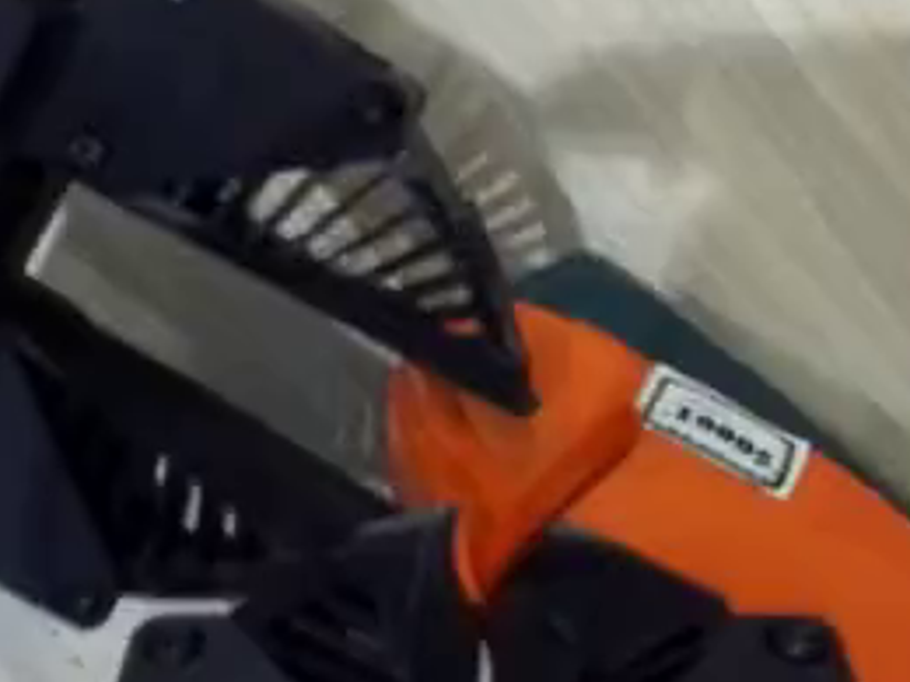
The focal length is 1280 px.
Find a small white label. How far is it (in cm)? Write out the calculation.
Position in the image: (750, 449)
Edge pixels: (645, 390), (799, 473)
Size in pixels = sqrt((799 - 645)**2 + (473 - 390)**2) = 175 px
Actual size ~ 3.6 cm
Depth = focal length * actual size / size in pixels = 1280 * 3.6 / 175 = 26.3 cm
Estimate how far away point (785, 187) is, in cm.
29.9
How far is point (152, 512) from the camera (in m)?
0.222
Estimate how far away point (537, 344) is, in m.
0.261
